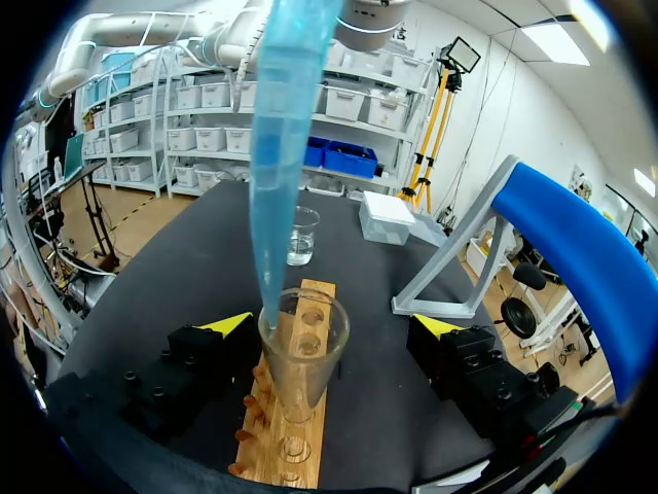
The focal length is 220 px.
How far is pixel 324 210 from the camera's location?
553 millimetres

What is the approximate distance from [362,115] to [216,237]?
5.087 feet

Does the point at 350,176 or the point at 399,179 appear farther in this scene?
the point at 399,179

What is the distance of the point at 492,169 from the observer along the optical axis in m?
2.041

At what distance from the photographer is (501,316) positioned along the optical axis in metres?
1.361

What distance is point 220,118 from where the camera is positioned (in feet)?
6.090

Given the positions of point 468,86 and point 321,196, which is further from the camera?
point 468,86

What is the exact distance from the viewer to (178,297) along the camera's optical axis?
250 millimetres

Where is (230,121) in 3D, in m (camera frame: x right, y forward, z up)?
(-1.095, 1.876, 1.263)

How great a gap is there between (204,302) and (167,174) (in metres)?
2.326

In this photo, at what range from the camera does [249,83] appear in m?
1.308

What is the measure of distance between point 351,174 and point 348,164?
89mm

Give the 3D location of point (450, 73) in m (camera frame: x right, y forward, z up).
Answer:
(0.937, 1.154, 1.334)

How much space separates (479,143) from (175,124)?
356.9 cm

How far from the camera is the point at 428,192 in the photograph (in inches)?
72.37

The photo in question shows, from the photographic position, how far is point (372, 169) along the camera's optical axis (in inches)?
63.58

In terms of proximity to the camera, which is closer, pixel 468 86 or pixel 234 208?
pixel 234 208

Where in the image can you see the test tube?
(302, 345)
